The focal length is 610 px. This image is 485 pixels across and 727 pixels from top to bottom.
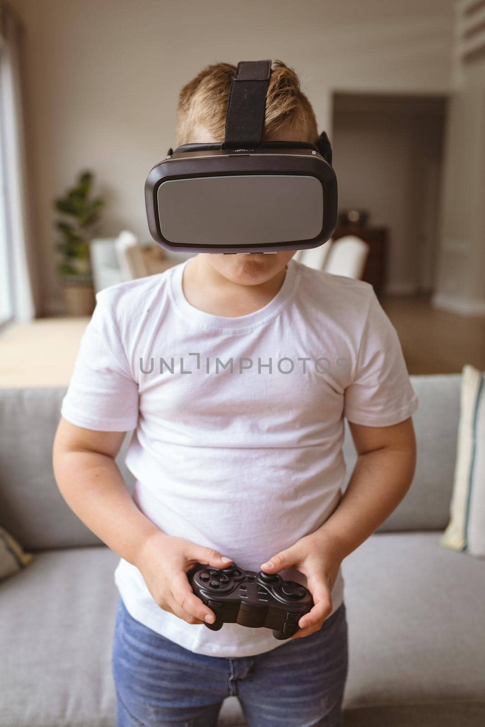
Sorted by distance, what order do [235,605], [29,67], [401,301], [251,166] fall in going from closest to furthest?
[251,166], [235,605], [29,67], [401,301]

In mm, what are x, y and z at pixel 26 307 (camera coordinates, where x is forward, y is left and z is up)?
(6004, 2115, 544)

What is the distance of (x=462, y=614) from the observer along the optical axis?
3.98 ft

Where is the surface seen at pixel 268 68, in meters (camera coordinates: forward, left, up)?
(0.48, -0.02, 0.23)

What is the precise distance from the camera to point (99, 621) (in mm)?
1179

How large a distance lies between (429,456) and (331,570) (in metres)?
0.94

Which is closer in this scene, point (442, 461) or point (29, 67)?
point (442, 461)

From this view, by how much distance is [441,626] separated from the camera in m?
1.18

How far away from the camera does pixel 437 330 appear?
582 cm

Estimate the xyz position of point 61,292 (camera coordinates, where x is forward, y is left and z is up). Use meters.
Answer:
(6.77, 2.00, 0.78)

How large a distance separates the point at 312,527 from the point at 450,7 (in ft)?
24.6

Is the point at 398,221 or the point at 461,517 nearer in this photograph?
the point at 461,517

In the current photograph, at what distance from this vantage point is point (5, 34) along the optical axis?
545cm

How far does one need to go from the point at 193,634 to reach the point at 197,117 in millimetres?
525

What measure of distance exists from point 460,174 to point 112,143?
3.97m

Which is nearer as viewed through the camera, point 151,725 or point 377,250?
point 151,725

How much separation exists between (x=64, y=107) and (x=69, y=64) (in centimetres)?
42

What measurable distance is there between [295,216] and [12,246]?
599cm

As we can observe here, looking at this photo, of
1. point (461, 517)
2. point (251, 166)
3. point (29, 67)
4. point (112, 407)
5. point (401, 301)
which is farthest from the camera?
point (401, 301)

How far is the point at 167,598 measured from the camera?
57 centimetres

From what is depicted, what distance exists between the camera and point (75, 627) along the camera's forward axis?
116cm

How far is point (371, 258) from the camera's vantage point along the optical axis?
894 cm

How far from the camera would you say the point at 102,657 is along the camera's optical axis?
1.09m
